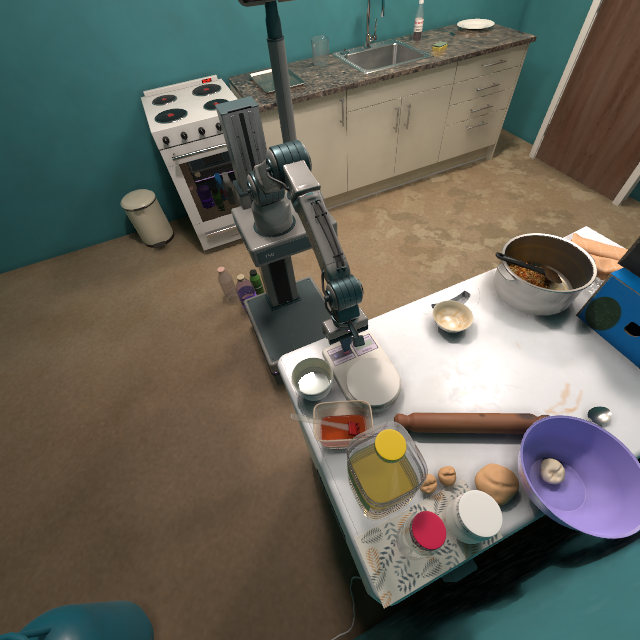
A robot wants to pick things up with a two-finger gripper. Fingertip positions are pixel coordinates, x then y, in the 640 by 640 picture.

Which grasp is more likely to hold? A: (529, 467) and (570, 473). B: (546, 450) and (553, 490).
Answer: A

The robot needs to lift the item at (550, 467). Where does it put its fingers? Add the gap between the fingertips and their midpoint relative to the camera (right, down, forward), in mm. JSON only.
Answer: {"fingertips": [[533, 473], [567, 472]], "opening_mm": 73, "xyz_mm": [515, 342, 762]}

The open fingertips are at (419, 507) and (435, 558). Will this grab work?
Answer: Yes

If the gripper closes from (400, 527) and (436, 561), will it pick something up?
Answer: Yes

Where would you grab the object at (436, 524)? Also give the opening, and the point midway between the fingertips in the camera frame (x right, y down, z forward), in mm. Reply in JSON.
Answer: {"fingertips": [[411, 509], [440, 555]], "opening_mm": 76, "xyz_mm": [177, 356, 573]}

